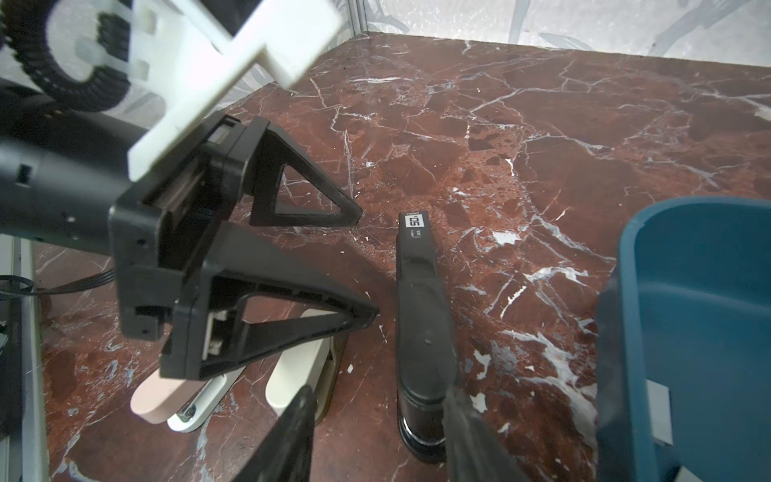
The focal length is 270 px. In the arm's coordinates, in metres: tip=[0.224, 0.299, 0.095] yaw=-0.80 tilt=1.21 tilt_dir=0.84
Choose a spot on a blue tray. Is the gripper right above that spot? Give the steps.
Blue tray: at (684, 308)
Going straight down, the gripper lands at: (399, 438)
Offset right in the picture ≈ 0.179 m
Offset up in the picture ≈ 0.055 m
Picture right, in the arm's axes = (cos(yaw), sin(yaw)) = (cos(-0.80), sin(-0.80)) = (0.697, -0.717)
Picture up, in the arm's axes = (-sin(yaw), cos(yaw)) = (0.717, 0.697)
Move = offset right × picture right + offset up × picture up = 0.179 × (0.697, -0.717) + 0.055 × (0.717, 0.697) = (0.164, -0.090) m
New position = tip + move = (0.224, 0.299) + (0.164, -0.090) = (0.388, 0.209) m
Length of the move = √(0.164² + (-0.090)²) = 0.187 m
Lined up (within 0.02 m)? 0.187 ≥ 0.02, so no
